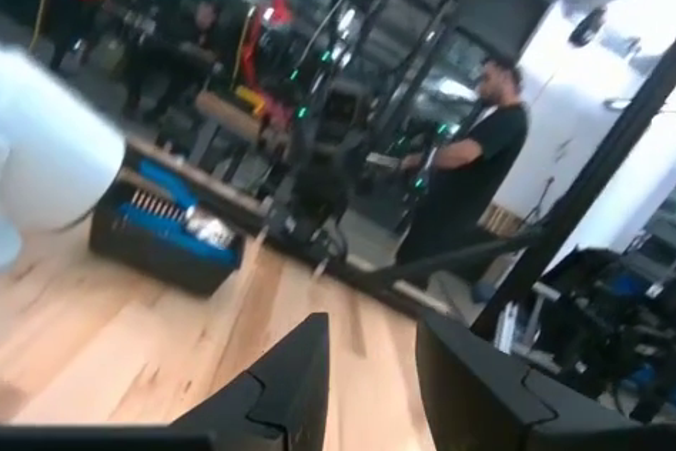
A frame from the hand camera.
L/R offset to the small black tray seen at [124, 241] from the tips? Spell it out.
left: twenty-two centimetres
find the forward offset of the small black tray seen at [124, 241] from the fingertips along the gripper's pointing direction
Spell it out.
thirty-three centimetres
